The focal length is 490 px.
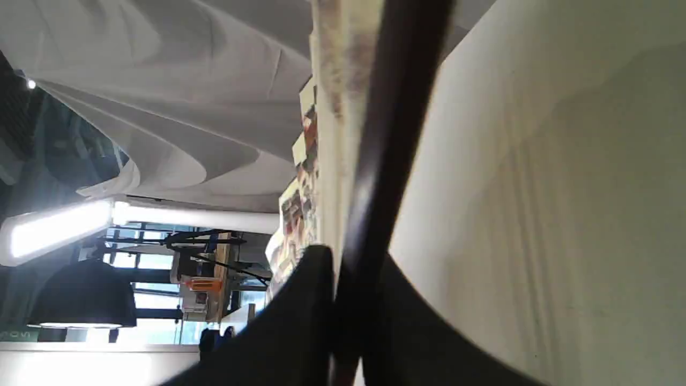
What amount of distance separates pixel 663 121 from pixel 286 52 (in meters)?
1.488

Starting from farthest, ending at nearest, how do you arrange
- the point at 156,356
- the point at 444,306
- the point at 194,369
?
1. the point at 156,356
2. the point at 444,306
3. the point at 194,369

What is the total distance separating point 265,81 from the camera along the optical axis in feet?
5.950

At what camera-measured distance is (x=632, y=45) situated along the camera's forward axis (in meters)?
0.267

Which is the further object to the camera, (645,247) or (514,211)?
(514,211)

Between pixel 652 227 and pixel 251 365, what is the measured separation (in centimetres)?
23.6

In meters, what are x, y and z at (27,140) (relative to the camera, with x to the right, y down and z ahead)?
(-3.082, -0.238, 4.728)

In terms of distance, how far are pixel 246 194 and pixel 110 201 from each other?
228.7 centimetres

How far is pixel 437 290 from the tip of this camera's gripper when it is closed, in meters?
0.341

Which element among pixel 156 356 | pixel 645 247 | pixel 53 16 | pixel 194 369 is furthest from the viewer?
pixel 156 356

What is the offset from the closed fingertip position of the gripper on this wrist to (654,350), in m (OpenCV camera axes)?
(0.146, 0.059, 0.112)

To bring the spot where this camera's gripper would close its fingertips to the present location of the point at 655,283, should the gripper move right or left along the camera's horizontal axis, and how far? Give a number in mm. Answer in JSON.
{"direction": "right", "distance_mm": 147}

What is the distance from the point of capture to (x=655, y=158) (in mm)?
241

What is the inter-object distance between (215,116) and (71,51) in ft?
1.911

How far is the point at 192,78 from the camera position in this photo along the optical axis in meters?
1.839

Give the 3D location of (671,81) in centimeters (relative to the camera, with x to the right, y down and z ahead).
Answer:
(15.8, -4.1, 23.9)

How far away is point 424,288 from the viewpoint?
467 millimetres

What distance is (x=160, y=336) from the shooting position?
14.015 ft

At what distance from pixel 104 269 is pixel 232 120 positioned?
2125 mm

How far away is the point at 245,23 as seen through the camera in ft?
4.976

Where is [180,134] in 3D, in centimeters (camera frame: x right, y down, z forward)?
(-78.0, -14.0, 228.2)

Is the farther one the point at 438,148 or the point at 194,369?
the point at 438,148

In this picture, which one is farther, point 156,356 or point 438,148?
point 156,356

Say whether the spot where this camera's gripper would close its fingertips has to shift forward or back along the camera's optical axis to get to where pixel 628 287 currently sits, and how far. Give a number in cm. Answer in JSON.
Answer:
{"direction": "forward", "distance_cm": 12.7}

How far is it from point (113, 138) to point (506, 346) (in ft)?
7.634

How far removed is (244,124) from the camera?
2.162 m

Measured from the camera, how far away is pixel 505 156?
0.361 m
